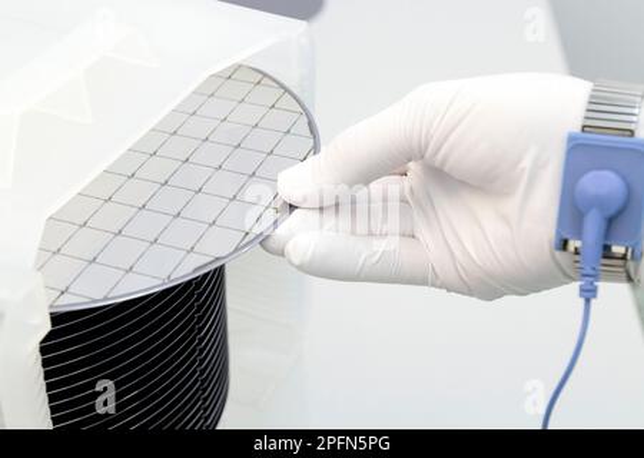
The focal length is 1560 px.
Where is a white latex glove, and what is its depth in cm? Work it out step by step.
Pixel: (444, 188)
Endpoints: (266, 248), (578, 128)
Apparent size = √((578 − 266)² + (248 − 128)²) = 334 px
Actual size ≈ 15.5 cm
Distance = focal length × actual size ÷ apparent size = 1560 × 15.5 ÷ 334 = 72.4 cm
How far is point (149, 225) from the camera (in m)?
0.710
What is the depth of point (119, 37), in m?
0.748
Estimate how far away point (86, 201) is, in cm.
72.4
